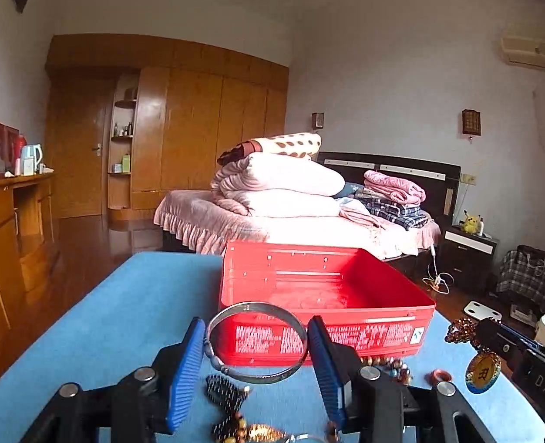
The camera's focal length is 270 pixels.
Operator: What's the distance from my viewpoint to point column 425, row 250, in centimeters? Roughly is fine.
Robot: roughly 190 centimeters
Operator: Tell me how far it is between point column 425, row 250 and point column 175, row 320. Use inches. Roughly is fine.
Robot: roughly 83 inches
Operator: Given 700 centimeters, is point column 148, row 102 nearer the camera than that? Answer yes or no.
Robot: yes
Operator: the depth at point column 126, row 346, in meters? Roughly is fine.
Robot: roughly 0.23 meters
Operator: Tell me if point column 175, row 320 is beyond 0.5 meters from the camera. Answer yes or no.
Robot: no
